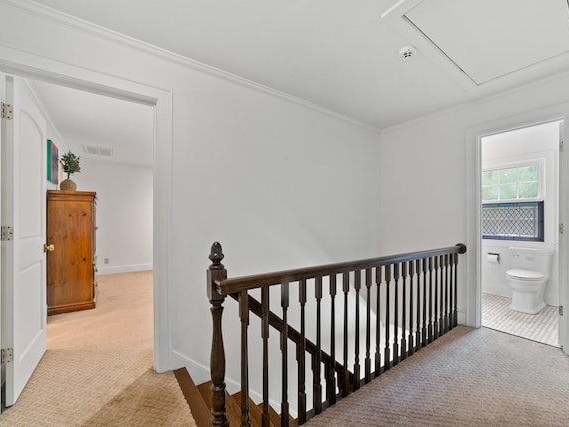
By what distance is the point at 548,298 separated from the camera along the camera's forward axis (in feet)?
11.0

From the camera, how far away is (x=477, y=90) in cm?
241

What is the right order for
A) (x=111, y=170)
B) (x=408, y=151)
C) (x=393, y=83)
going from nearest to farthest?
(x=393, y=83) → (x=408, y=151) → (x=111, y=170)

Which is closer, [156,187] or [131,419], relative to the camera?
[131,419]

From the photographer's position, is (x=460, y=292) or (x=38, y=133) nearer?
(x=38, y=133)

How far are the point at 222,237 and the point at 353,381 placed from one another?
4.61 ft

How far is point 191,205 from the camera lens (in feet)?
6.72

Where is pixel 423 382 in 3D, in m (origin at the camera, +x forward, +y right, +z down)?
(1.76, 0.95, 1.15)

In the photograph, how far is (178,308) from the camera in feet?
6.44

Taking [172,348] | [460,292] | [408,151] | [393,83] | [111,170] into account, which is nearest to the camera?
[172,348]

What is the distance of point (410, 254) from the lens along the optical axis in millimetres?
2080

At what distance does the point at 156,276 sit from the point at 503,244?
4.58 m

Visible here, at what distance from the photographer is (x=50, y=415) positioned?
151cm

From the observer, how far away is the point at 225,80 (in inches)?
87.8

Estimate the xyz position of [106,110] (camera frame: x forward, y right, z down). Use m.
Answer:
(3.12, -2.05, -1.19)

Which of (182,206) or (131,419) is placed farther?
(182,206)

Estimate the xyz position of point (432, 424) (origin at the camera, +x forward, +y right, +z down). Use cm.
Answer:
(140, 80, 114)

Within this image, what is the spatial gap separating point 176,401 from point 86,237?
2548 millimetres

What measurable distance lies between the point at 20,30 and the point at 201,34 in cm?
96

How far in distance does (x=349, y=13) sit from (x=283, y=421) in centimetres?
232

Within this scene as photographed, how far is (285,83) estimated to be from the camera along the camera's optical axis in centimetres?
238

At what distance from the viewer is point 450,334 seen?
2.51 meters

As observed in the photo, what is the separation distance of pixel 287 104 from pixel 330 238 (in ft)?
4.95
